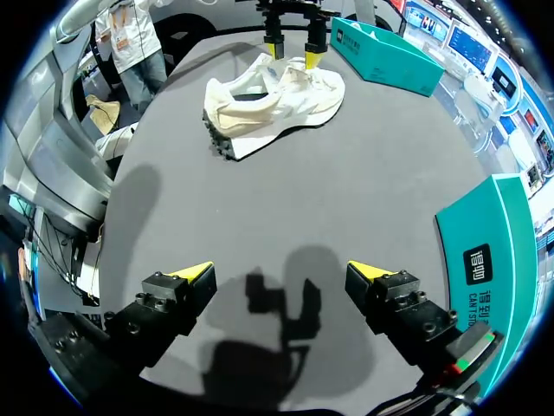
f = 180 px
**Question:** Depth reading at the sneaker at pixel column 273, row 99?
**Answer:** Around 8.8 inches

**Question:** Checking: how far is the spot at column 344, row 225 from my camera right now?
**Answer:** Around 9.3 inches

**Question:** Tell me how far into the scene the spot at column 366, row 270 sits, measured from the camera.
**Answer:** Around 3.6 inches

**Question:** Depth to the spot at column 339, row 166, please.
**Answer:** Around 10.8 inches

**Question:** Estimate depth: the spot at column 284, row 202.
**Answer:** Around 9.8 inches

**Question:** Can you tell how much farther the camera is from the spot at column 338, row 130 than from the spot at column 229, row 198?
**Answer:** Around 2.3 inches

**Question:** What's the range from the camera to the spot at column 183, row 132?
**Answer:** Around 12.3 inches

